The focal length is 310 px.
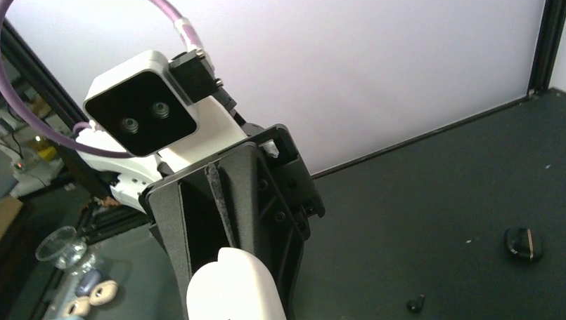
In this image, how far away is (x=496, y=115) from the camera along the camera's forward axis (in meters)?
0.697

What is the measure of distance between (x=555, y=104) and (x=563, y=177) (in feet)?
0.779

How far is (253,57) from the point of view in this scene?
0.596m

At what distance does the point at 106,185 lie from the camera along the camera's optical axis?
45.3 centimetres

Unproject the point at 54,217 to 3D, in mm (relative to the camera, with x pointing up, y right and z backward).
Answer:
(-185, -739, -969)

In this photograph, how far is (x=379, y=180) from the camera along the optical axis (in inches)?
25.78

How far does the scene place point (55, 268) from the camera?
2.513ft

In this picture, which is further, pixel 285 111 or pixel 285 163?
pixel 285 111

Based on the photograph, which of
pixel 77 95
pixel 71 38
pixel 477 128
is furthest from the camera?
pixel 477 128

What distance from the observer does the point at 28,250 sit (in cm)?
87.1

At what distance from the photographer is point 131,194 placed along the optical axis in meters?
0.439

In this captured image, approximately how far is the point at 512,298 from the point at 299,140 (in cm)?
47.9

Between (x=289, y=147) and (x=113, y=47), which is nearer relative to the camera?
(x=289, y=147)

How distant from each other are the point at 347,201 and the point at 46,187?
1184mm

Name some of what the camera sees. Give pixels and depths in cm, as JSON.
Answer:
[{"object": "black puck", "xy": [524, 242], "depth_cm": 44.3}]

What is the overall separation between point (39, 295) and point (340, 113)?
2.722 ft

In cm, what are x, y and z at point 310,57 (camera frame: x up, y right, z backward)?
(20.7, 5.5, -61.6)

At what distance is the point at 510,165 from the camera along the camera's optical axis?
579mm
